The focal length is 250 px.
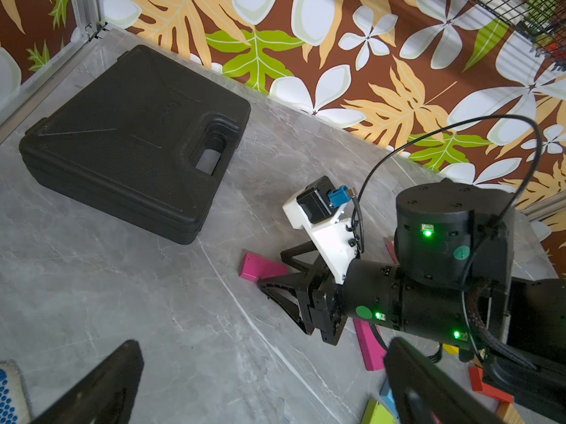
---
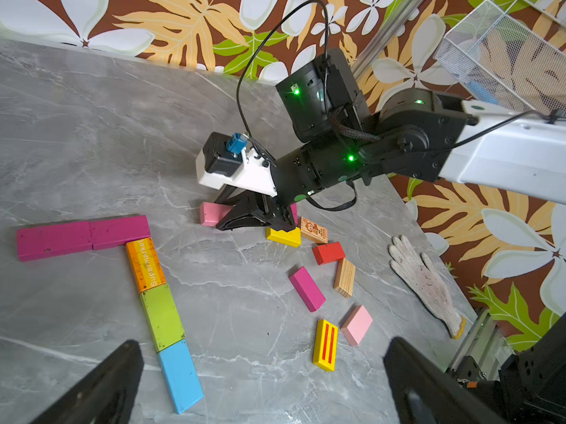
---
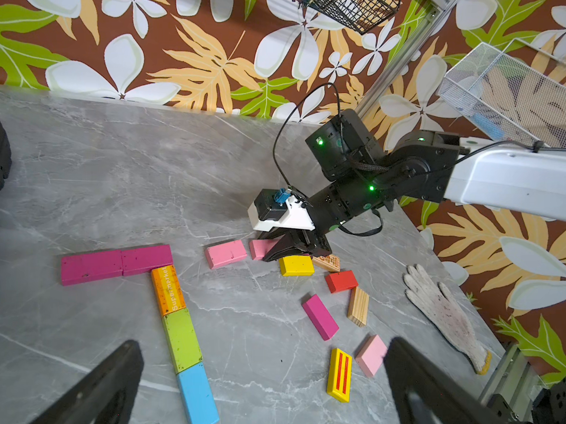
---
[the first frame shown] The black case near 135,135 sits 27 centimetres from the camera.
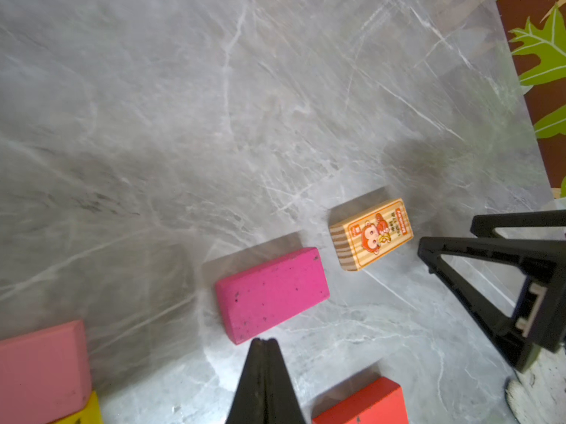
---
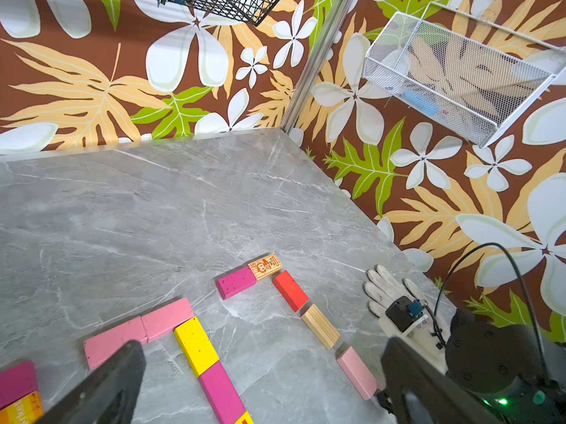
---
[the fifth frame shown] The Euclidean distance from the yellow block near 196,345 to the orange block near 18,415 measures 16 centimetres.
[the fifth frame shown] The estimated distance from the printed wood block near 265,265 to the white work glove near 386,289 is 27 centimetres.
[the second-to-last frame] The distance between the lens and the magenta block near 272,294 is 13 centimetres.
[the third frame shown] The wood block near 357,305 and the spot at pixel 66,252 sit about 45 centimetres from each other.
